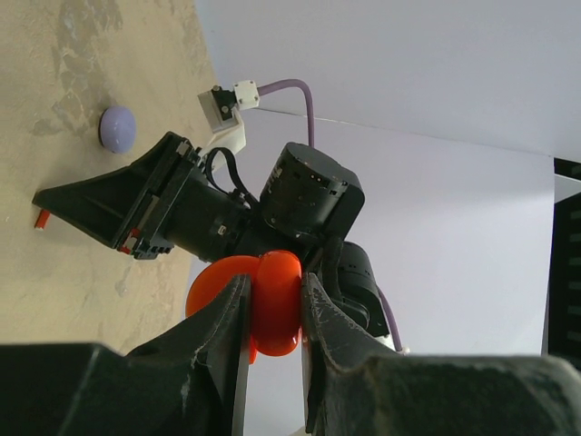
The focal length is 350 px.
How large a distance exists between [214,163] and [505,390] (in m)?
0.303

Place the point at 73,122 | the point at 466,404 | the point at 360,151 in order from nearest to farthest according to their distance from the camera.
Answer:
the point at 466,404 < the point at 73,122 < the point at 360,151

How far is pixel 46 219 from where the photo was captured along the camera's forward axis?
0.961ft

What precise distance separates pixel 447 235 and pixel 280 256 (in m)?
0.867

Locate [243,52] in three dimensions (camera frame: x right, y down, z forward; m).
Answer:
(-0.104, -0.343, 0.714)

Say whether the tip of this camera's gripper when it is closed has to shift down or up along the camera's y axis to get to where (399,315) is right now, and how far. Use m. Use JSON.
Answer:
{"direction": "down", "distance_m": 0.209}

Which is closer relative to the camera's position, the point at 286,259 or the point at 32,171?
the point at 286,259

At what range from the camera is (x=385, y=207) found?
2.997 ft

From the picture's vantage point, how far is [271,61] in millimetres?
732

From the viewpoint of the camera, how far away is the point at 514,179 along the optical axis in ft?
3.125

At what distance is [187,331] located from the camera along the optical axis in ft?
0.273

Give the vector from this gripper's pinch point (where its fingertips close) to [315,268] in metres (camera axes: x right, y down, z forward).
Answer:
(0.024, 0.012, 0.128)

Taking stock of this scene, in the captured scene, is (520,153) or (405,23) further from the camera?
(520,153)

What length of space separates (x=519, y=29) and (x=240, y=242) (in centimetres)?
60.3

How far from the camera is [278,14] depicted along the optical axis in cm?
60.6

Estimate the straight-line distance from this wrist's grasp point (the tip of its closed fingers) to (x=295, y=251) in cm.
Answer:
13.3

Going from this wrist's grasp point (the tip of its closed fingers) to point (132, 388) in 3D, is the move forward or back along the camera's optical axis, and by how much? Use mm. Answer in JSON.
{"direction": "back", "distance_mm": 107}

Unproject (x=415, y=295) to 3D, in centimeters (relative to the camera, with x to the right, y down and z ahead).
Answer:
(30.1, 18.7, 88.3)

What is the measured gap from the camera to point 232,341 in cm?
9.2

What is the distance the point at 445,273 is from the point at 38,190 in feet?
2.854

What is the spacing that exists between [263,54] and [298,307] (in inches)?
27.18

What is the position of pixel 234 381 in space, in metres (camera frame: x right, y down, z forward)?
(-0.017, 0.044, 0.097)

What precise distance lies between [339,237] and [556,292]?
2.537m

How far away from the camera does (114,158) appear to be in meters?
0.393

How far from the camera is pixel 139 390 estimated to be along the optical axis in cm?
4.3

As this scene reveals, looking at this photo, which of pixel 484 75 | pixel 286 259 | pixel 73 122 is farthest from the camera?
pixel 484 75

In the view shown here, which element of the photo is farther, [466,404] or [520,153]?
[520,153]
